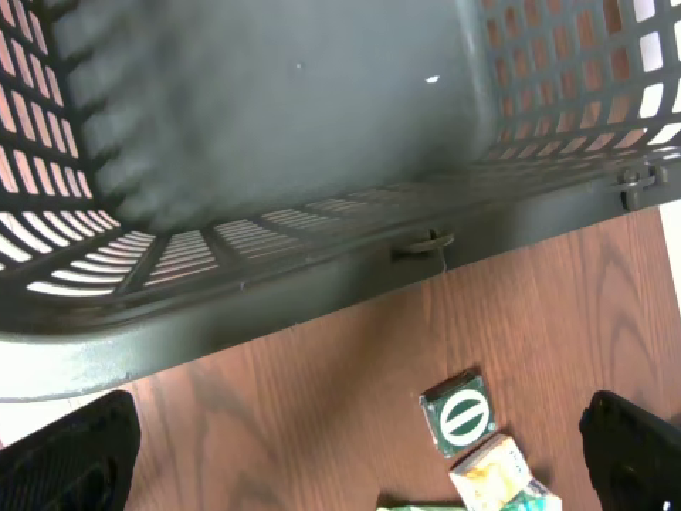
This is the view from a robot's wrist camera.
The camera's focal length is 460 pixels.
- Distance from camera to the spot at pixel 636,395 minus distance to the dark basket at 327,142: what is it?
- 6.4 in
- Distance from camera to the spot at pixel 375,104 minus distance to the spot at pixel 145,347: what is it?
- 11.0 in
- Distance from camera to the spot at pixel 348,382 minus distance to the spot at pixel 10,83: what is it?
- 7.7 in
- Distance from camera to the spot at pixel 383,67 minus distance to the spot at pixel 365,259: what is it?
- 10.3 in
